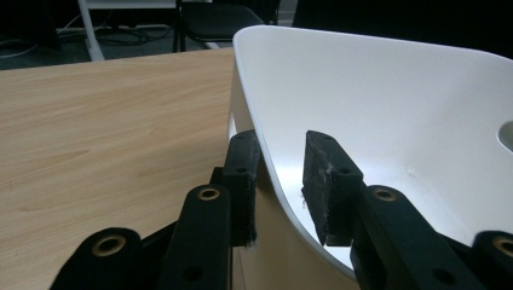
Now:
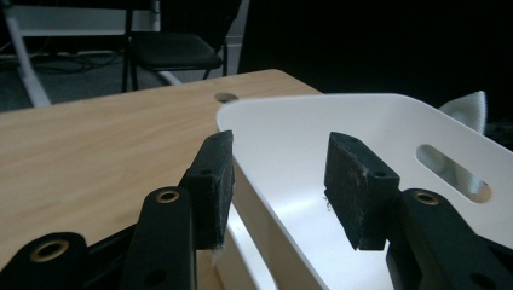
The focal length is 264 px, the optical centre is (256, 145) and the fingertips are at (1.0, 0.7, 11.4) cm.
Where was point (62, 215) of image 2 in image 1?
[89, 164]
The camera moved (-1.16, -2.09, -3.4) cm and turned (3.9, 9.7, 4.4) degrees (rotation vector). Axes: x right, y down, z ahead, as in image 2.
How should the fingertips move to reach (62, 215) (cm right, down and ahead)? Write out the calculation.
Match in image 1: (89, 164)
Lens distortion: small
Corrected for the turn = (89, 164) rotated by (-3.9, -9.7, -4.4) degrees = (19, 203)
Shift in x = 19 - 62 = -43 px
Pixels from centre = 19 - 256 = -237 px
Depth = (focal length * move right - pixels from centre * move ahead) / shift = (264 * (-1.16) - (-237) * (-3.4)) / (-43) = (-306.24 - 805.8) / (-43) = -1112.04 / (-43) = 25.9 cm
Right of the camera ~ -19.3 cm
Down from the camera ~ 7.0 cm
Offset = (right, down, depth) - fingertips = (-19.3, 7.0, 25.9) - (1.0, 0.7, 11.4) = (-20.3, 6.3, 14.5) cm
If I closed now, would that point be between the fingertips? no
